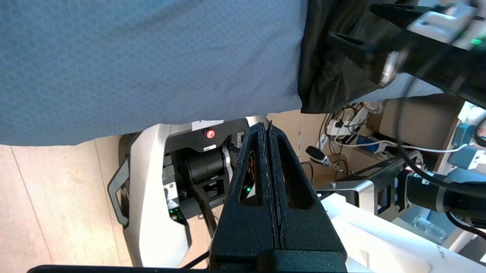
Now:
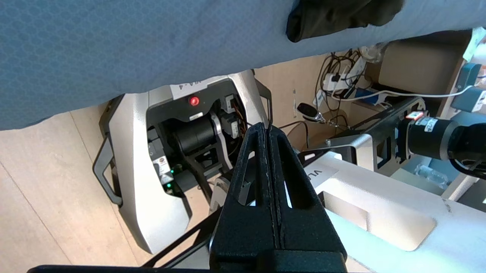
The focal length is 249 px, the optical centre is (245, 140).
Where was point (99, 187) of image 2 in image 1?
[106, 206]
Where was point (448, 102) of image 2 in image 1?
[445, 157]
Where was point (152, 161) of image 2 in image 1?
[163, 186]
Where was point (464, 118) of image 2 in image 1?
[460, 174]
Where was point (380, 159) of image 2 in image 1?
[380, 206]
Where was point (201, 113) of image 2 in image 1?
[214, 146]
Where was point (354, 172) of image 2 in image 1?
[357, 214]
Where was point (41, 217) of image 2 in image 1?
[43, 230]
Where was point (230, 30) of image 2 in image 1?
[261, 82]
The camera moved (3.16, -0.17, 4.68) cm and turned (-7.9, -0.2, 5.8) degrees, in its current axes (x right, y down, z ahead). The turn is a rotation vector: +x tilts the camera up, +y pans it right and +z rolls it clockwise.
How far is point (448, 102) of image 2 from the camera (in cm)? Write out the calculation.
In image 1: (445, 157)
Lens distortion: small
Corrected for the turn = (445, 157) rotated by (7.9, 0.2, -5.8) degrees = (447, 102)
Shift in x = 447 - 448 = -1 px, too small to triangulate
Estimated depth: about 121.8 cm
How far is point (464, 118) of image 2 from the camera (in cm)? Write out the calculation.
In image 1: (460, 174)
Lens distortion: small
Corrected for the turn = (460, 174) rotated by (7.9, 0.2, -5.8) degrees = (461, 118)
Shift in x = 461 - 464 = -3 px, too small to triangulate
Estimated depth: about 132.0 cm
